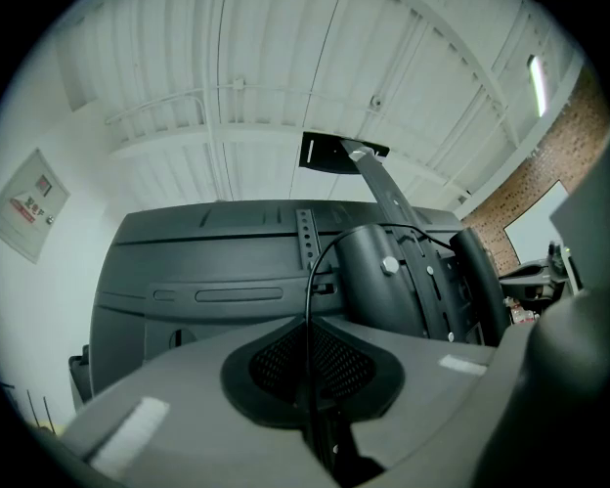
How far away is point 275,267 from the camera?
0.220m

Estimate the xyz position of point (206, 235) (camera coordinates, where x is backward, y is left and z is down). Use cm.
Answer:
(-23.8, 17.8, -1.6)

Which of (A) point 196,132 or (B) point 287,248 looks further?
(A) point 196,132

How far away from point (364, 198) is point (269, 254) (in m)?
2.219

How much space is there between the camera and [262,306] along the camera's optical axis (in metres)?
0.122

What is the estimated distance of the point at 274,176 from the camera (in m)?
1.579

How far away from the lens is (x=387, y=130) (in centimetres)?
120.1

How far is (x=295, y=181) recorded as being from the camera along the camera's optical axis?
169.1 centimetres

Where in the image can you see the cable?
(308, 287)

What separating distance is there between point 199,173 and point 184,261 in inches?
65.77

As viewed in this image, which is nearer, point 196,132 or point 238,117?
point 196,132

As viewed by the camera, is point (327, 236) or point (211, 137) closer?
point (327, 236)

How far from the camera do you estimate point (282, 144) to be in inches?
44.23

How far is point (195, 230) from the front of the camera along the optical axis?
243 mm

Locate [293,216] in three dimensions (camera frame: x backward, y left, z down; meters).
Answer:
(-0.297, 0.023, -0.056)

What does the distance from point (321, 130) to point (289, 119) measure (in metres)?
0.313

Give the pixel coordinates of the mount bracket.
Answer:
(405, 277)

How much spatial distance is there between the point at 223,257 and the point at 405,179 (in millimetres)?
2425

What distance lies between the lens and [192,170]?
4.139ft
